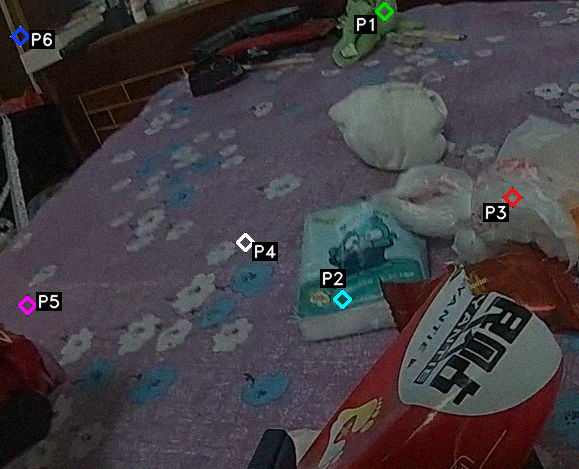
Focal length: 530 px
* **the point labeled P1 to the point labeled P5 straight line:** 49.7 centimeters
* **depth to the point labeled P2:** 21.0 centimeters
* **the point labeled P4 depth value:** 30.5 centimeters
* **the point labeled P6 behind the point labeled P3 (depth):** 103.8 centimeters
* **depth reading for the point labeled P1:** 58.6 centimeters
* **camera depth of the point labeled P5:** 33.8 centimeters
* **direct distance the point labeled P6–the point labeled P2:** 138.8 centimeters
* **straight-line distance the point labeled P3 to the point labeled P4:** 16.9 centimeters
